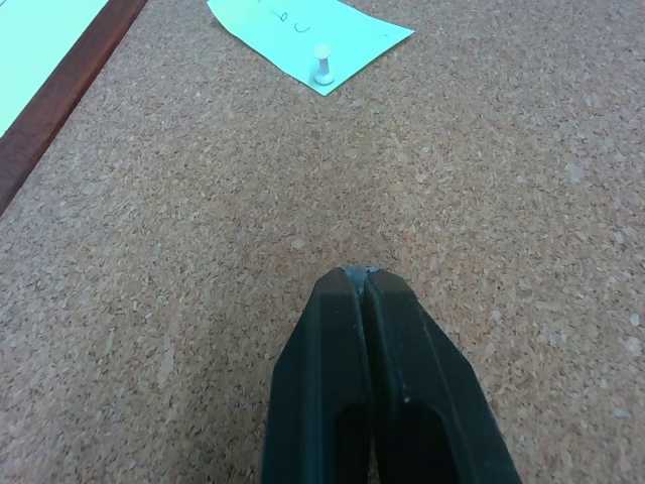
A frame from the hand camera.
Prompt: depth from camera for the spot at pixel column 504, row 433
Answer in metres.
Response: approximately 0.084 m

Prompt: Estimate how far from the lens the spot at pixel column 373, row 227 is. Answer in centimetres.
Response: approximately 11.3 cm

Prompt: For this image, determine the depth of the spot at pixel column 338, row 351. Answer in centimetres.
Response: approximately 6.8 cm

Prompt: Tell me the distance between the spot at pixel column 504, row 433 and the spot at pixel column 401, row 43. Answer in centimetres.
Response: approximately 14.3 cm

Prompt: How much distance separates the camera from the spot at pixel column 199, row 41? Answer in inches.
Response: approximately 6.6 in

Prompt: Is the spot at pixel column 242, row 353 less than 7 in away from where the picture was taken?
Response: yes

